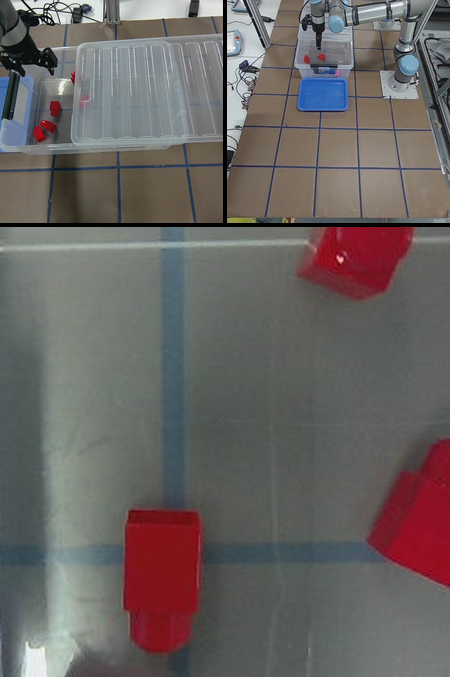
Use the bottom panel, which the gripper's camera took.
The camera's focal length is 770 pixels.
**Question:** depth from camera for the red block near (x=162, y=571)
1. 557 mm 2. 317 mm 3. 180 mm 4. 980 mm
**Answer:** 2. 317 mm

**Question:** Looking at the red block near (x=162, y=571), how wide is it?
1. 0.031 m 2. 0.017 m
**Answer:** 1. 0.031 m

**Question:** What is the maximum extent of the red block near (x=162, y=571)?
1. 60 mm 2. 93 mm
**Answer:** 1. 60 mm

